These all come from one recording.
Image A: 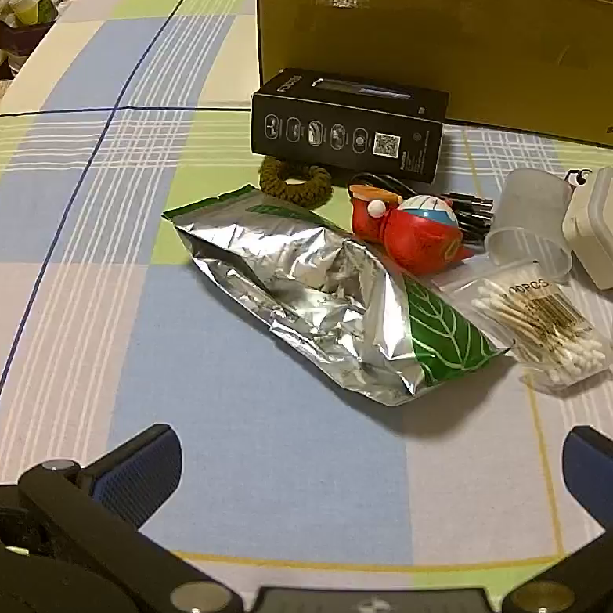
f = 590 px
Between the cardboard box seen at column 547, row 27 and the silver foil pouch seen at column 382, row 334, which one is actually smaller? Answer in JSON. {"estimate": "silver foil pouch"}
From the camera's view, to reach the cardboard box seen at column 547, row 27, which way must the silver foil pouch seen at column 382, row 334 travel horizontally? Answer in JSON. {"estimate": "right"}
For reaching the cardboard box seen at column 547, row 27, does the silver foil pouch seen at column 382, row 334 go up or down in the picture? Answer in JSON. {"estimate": "up"}
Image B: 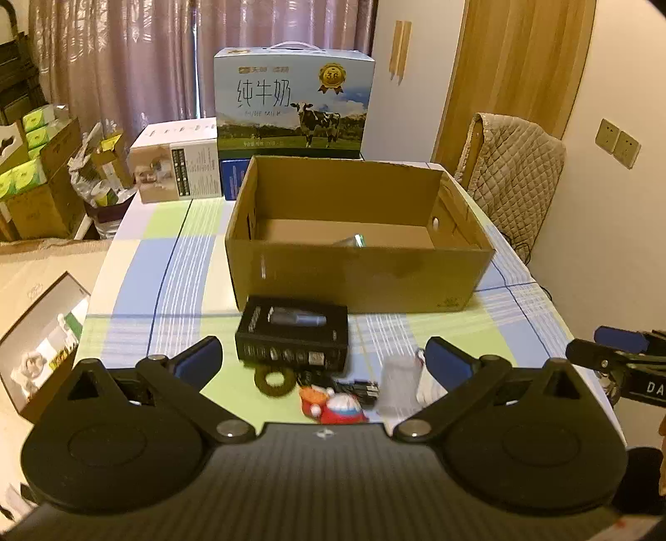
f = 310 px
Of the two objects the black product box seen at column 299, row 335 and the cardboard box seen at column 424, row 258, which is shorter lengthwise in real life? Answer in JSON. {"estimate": "black product box"}
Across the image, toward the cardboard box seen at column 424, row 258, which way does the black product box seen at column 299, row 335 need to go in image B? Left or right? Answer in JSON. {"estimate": "right"}
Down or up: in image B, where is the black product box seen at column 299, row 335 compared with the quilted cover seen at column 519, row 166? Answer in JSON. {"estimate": "down"}
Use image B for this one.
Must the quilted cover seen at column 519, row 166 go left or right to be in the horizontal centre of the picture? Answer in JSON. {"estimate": "left"}
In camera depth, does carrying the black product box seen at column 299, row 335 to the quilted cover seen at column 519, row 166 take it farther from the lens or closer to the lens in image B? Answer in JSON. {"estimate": "farther"}
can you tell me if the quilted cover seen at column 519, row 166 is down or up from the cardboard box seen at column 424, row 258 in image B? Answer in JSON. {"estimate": "up"}
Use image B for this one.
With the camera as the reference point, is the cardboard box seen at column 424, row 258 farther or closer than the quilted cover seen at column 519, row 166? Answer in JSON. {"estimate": "closer"}
